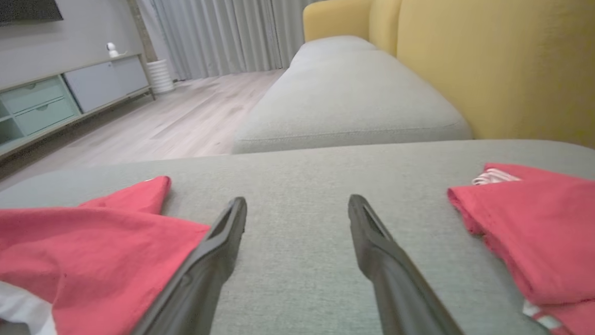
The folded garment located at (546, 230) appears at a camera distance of 18 cm.
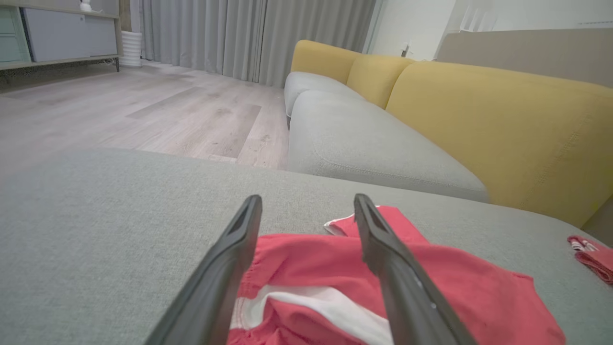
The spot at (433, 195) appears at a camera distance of 45 cm.
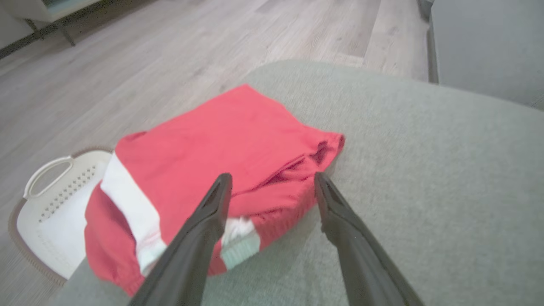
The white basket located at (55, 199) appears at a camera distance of 48 cm.
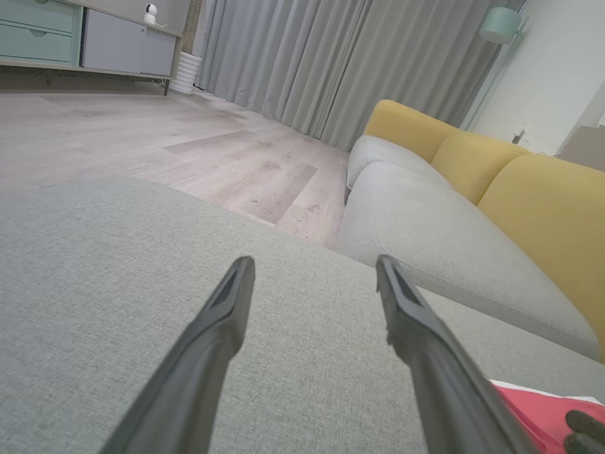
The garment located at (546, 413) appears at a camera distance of 20 cm.
